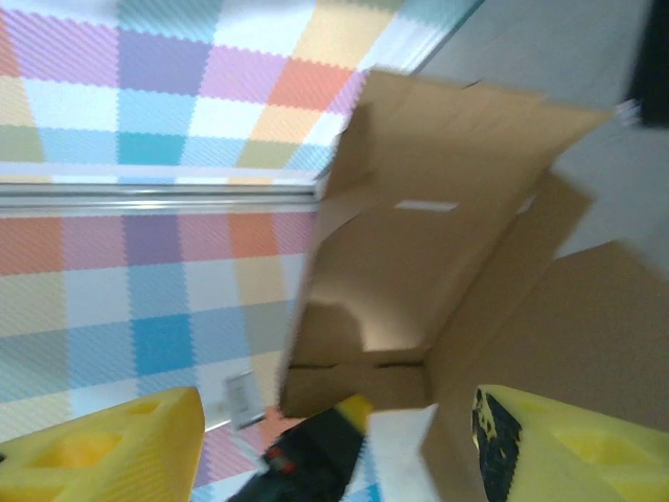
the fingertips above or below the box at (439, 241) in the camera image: below
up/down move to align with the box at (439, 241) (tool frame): down: 0.044 m
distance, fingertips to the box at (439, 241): 0.206 m
